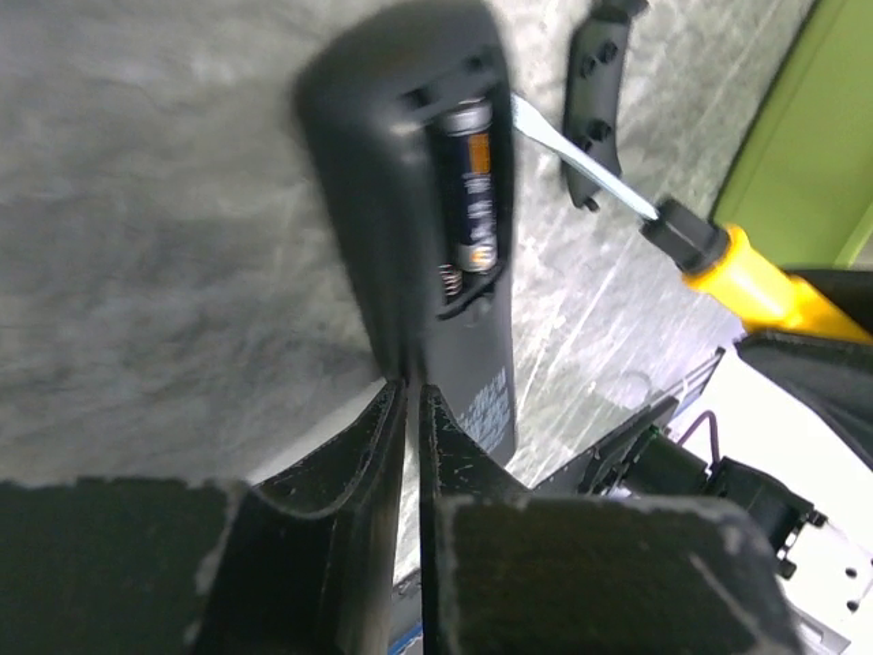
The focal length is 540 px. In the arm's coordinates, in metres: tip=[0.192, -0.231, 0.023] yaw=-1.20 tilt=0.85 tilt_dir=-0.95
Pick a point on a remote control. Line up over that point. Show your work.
Remote control: pixel (368, 176)
Where the gripper would land: (378, 369)
Offset right in the picture ≈ -0.010 m
Offset up in the picture ≈ 0.067 m
Picture right, in the arm's axes = (cos(yaw), sin(yaw)) = (cos(-1.20), sin(-1.20)) = (0.362, -0.932)
Picture up, in the arm's axes = (-sin(yaw), cos(yaw)) = (0.932, 0.362)
Move = offset right · picture right + offset up · picture up = -0.010 · (0.362, -0.932) + 0.067 · (0.932, 0.362) = (0.059, 0.034) m
Goal = tip + move = (0.192, -0.231) + (0.059, 0.034) = (0.251, -0.197) m
Distance to move = √(0.059² + 0.034²) = 0.068 m
Lined up already (within 0.02 m)? 0.068 ≥ 0.02, so no
